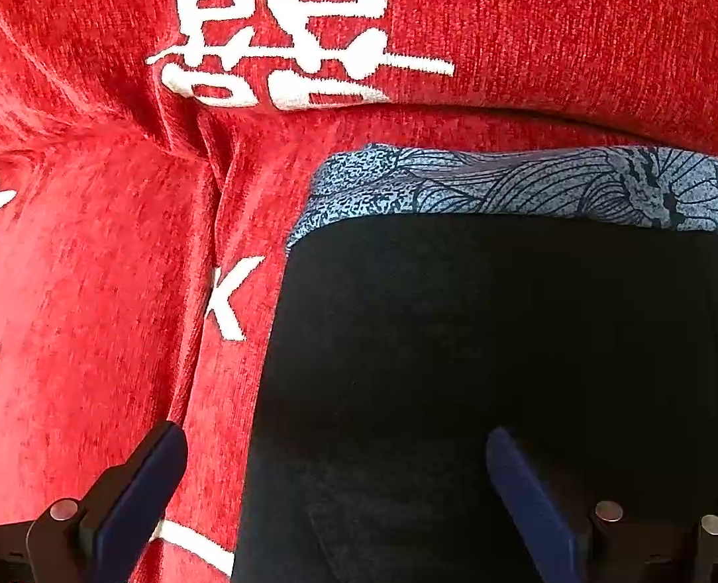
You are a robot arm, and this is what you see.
If you measured straight from the blue-grey patterned waistband located at (x=564, y=184) to the pants located at (x=531, y=390) with a ruler, what would you get?
A) 0.05 meters
B) 0.07 meters
B)
The pants located at (x=531, y=390) and the spot at (x=358, y=276): which of them is farther from the lens?
A) the spot at (x=358, y=276)
B) the pants located at (x=531, y=390)
A)
In this image, is the blue-grey patterned waistband located at (x=564, y=184) over 0.21 meters away from the camera?
A) No
B) Yes
A)
Say how far the spot at (x=284, y=20) is from the spot at (x=650, y=398).
A) 0.41 meters
B) 0.72 meters
C) 0.23 meters
D) 0.13 meters
C)
Estimate how far from the lens the spot at (x=285, y=446) is.
A) 0.12 meters
B) 0.06 meters
A)
does the camera sit more than 0.3 meters from the spot at (x=215, y=546)
A) Yes
B) No
B)
